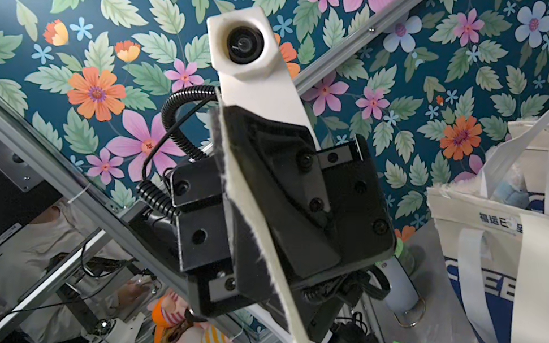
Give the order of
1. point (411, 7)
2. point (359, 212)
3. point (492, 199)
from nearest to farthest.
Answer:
point (359, 212), point (492, 199), point (411, 7)

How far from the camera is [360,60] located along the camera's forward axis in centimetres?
71.5

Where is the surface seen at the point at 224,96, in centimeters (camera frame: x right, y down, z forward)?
(-2.6, -4.0, 22.8)

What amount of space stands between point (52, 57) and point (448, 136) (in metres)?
0.746

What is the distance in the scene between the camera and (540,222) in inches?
10.86

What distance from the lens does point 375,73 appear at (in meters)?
0.724

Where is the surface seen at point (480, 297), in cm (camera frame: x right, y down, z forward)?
(20.4, 11.7, 34.4)

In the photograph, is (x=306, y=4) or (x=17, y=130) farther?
(x=17, y=130)

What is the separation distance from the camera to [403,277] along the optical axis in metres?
0.613

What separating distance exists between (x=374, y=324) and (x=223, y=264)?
584 millimetres

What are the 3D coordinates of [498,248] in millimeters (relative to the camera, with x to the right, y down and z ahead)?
(215, 70, 329)

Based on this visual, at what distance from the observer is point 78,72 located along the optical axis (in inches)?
28.93

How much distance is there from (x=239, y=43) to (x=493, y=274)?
306 mm

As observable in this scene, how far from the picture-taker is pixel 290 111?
21.9 cm

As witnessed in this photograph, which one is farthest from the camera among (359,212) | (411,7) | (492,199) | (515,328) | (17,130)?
(17,130)

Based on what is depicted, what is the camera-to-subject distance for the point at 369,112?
75.2 cm

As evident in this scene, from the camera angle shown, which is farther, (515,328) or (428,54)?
(428,54)

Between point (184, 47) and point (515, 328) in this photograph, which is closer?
point (515, 328)

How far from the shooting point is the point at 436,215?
0.391 metres

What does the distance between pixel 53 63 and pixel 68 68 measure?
0.022 metres

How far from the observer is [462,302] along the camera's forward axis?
37.7cm

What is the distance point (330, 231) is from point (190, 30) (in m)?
0.609

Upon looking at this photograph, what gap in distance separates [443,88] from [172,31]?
527mm
